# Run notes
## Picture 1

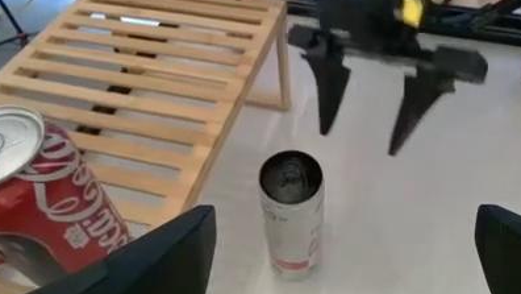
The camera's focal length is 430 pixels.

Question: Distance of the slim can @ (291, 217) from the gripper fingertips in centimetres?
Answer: approximately 25.0 centimeters

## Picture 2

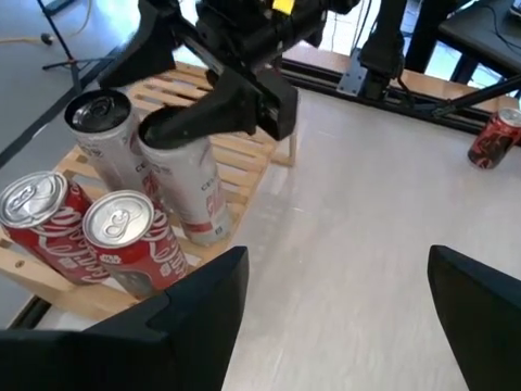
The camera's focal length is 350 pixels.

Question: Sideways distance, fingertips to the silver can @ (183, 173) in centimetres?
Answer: 10.9 centimeters left

